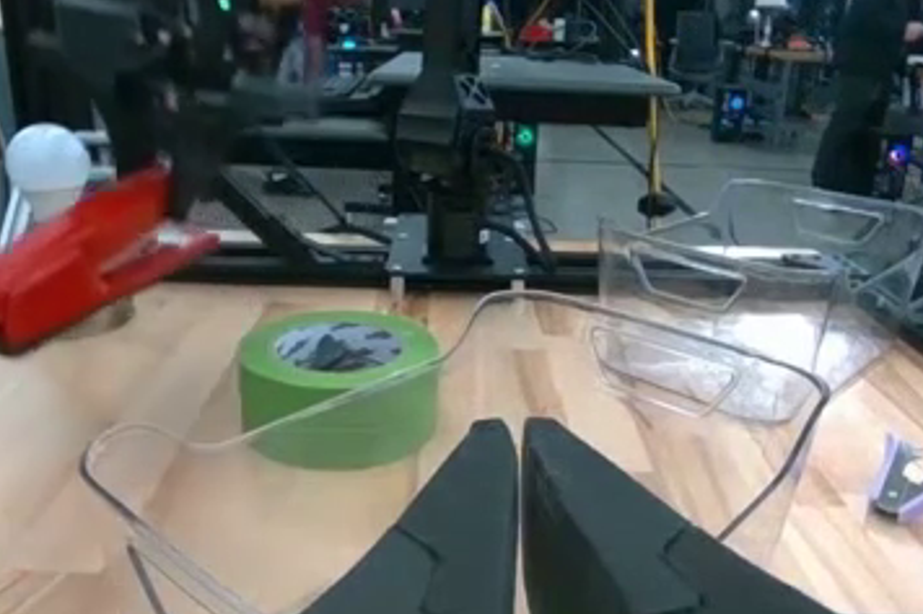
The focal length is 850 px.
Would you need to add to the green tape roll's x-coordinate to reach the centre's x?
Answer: Yes
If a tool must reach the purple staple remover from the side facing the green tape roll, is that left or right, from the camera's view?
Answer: Left
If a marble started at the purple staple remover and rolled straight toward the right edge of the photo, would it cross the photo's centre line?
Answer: No
